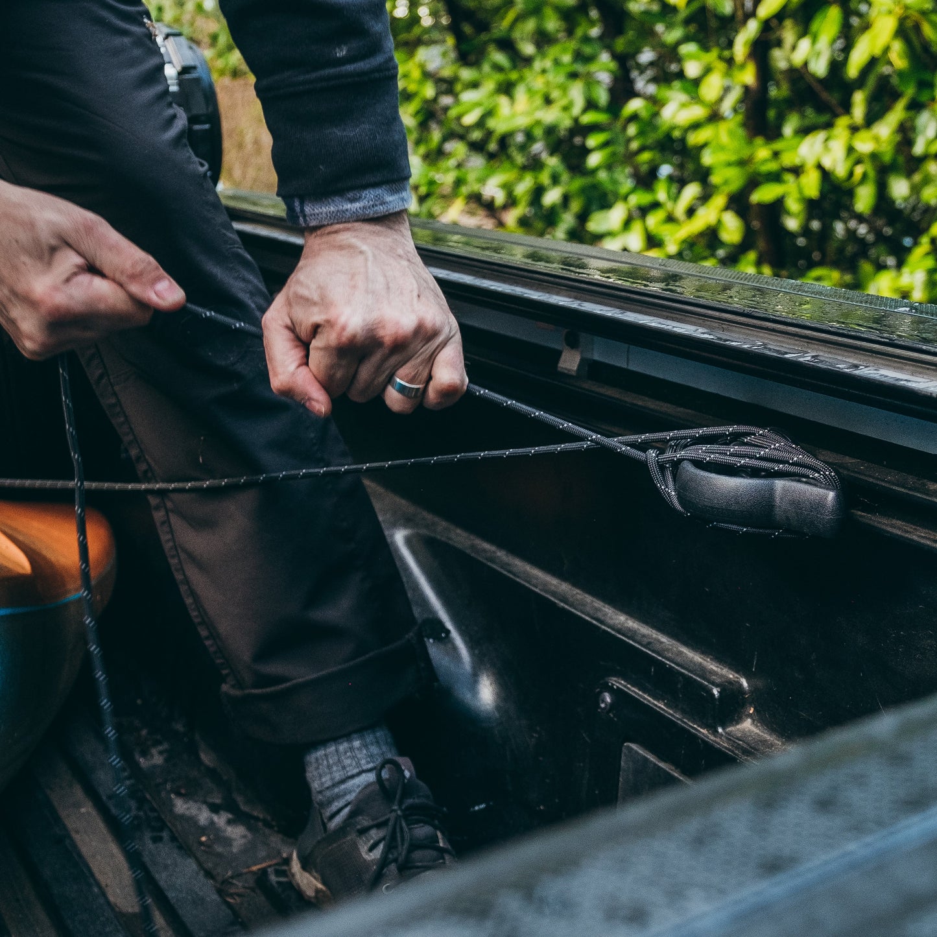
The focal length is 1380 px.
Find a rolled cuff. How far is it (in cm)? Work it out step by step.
Location: (332, 697)
Edges: (238, 725), (431, 665)
Size in pixels = √((431 - 238)² + (725 - 665)²) = 202 px
Physical size ≈ 17.5 cm
Depth = focal length · physical size / size in pixels = 1380 · 17.5 / 202 = 119.6 cm
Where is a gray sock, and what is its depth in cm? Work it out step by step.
Location: (345, 770)
Edges: (316, 806), (382, 725)
Size in pixels = √((382 - 316)² + (806 - 725)²) = 104 px
Physical size ≈ 9.0 cm
Depth = focal length · physical size / size in pixels = 1380 · 9.0 / 104 = 119.4 cm
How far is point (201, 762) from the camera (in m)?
1.401
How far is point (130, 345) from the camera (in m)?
1.162
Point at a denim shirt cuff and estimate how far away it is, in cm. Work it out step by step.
Location: (347, 205)
Edges: (286, 214), (410, 196)
Size in pixels = √((410 - 286)² + (214 - 196)²) = 125 px
Physical size ≈ 9.9 cm
Depth = focal length · physical size / size in pixels = 1380 · 9.9 / 125 = 109.3 cm
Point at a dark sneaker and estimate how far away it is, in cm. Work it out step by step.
Location: (374, 840)
Edges: (297, 888), (434, 803)
Size in pixels = √((434 - 297)² + (888 - 803)²) = 161 px
Physical size ≈ 13.3 cm
Depth = focal length · physical size / size in pixels = 1380 · 13.3 / 161 = 114.0 cm
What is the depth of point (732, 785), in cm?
60.7
